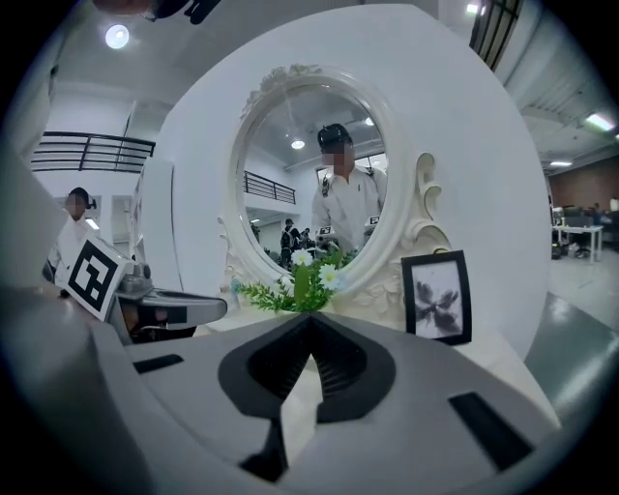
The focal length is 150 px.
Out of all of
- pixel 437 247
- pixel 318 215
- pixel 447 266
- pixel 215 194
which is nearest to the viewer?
pixel 447 266

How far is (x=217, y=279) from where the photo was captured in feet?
2.001

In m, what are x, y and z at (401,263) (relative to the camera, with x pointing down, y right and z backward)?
(0.037, 0.157, -0.232)

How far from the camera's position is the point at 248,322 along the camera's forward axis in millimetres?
360

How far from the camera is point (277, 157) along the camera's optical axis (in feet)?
1.341

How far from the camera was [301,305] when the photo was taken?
0.829 feet

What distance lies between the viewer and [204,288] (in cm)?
70.4

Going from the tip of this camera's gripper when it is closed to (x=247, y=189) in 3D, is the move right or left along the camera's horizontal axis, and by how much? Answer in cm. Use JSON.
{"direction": "left", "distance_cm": 21.6}

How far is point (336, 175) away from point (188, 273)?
1.109m

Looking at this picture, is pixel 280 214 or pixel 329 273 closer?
pixel 329 273

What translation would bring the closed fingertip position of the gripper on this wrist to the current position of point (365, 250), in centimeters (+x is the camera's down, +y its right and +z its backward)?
(-3.6, 11.4, -17.9)

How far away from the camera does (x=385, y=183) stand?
0.276 m

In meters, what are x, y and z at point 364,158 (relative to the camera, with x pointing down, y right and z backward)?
(-0.195, 0.119, -0.299)

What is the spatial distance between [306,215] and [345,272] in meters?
0.182

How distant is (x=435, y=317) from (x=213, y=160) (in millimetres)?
886

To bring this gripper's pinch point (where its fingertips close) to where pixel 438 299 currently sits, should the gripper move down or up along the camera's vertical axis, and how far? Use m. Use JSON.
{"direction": "down", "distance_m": 0.040}

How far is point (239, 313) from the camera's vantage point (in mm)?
411

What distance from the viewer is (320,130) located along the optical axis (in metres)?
0.340

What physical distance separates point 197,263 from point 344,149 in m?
0.905

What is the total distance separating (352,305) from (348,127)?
43.1 centimetres

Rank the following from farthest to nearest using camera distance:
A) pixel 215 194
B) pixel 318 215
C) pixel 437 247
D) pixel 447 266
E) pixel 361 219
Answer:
pixel 215 194 → pixel 318 215 → pixel 361 219 → pixel 437 247 → pixel 447 266

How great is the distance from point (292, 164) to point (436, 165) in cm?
35.3

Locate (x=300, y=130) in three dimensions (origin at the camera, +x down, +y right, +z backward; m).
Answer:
(-0.330, -0.035, -0.366)

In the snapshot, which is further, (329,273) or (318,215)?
(318,215)

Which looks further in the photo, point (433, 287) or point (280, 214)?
point (280, 214)

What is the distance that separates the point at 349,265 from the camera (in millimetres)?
301

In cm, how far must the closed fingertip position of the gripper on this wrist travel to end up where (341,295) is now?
21.5
